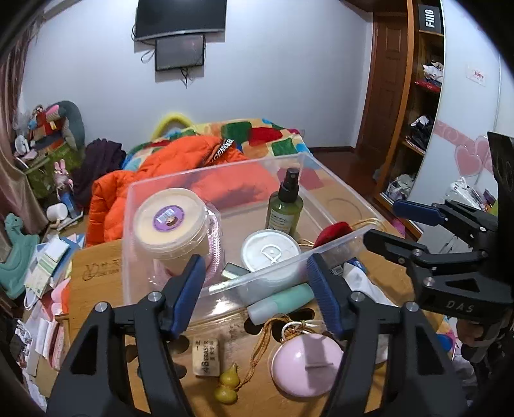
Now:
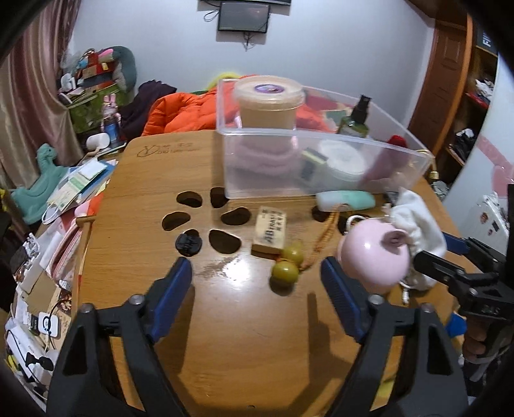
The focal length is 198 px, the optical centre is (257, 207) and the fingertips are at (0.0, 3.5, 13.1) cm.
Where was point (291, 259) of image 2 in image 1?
[227, 385]
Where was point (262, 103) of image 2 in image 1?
[159, 253]
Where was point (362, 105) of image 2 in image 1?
[289, 183]
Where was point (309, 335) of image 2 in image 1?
out of view
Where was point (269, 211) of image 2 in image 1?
[201, 342]
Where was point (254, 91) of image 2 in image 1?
[152, 230]
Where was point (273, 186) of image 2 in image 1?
[204, 307]
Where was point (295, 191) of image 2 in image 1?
[227, 304]
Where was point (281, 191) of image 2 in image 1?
[213, 309]
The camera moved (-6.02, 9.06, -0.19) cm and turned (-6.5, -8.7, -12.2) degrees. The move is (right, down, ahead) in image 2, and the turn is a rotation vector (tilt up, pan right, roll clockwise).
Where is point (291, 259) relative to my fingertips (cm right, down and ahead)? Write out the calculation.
Same point in image 1: (227, 385)
Lens distortion: too large to triangulate
Depth by eye ≈ 13.4 cm
Right of the camera ≈ 2.4 cm
Down from the camera ≈ 3.7 cm
From the fingertips = (right, down, depth) - fingertips = (2.4, 3.7, 13.4) - (0.0, 3.5, 13.1) = (2.4, 0.2, 0.3) cm
Between the fingers? maybe
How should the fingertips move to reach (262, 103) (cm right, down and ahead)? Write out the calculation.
Same point in image 1: (159, 253)
Lens distortion: too large to triangulate
Depth by eye ≈ 14.7 cm
Right of the camera ≈ 0.5 cm
Down from the camera ≈ -8.6 cm
From the fingertips = (right, down, depth) - fingertips = (0.5, -8.6, 14.7) - (0.0, 3.5, 13.1) = (0.5, -12.1, 1.6) cm
Between the fingers? no
